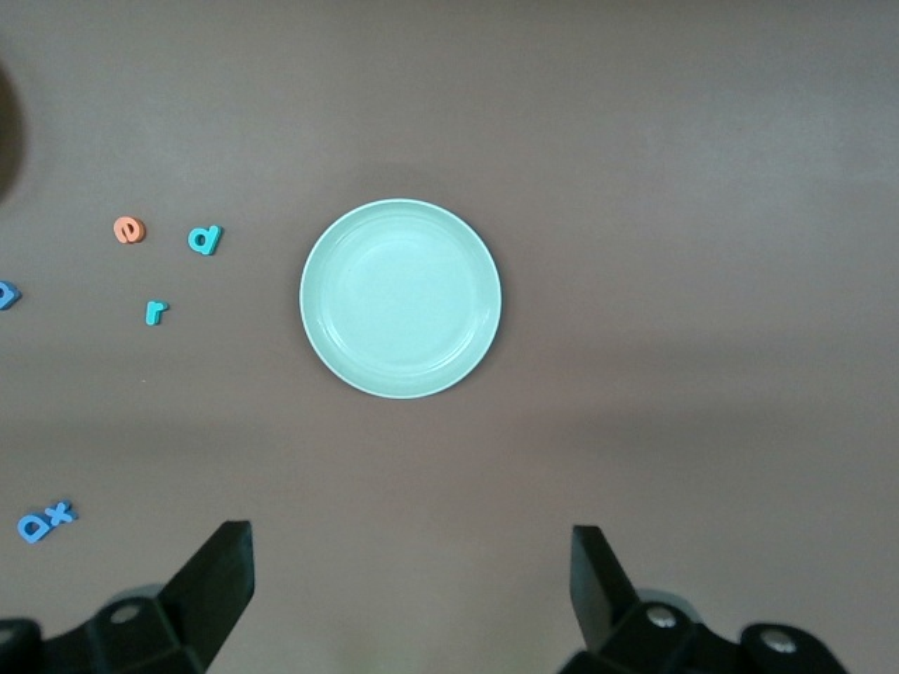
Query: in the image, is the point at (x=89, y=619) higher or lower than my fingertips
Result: In the image, the point at (x=89, y=619) appears lower than the fingertips.
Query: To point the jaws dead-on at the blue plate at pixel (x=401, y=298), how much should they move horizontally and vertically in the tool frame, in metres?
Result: The gripper should go 0.039 m left and 0.055 m up.
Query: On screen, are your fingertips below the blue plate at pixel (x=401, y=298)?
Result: Yes.
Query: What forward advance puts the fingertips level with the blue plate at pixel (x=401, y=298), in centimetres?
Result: Roughly 40.5 cm.
